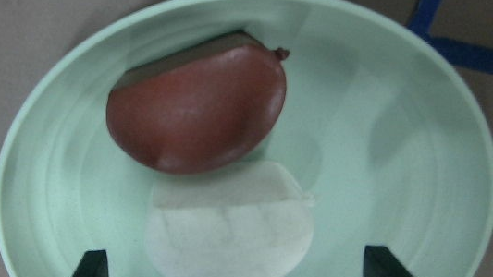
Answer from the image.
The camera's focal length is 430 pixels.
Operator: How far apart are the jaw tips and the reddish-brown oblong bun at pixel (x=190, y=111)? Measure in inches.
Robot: 2.4
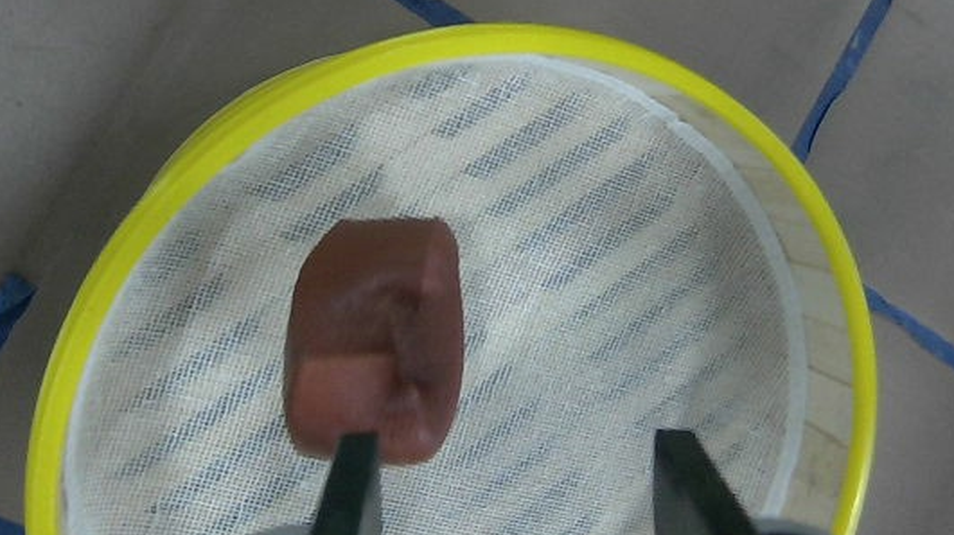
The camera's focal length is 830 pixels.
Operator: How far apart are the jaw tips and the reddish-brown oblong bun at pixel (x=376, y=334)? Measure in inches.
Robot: 2.4
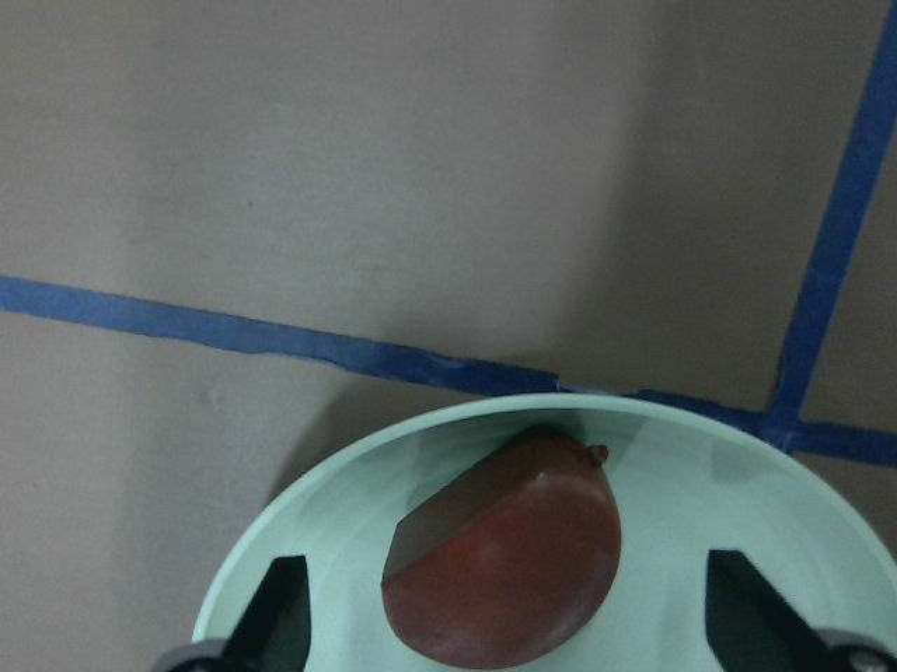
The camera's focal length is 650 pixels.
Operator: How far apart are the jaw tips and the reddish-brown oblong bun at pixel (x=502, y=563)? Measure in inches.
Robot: 0.5
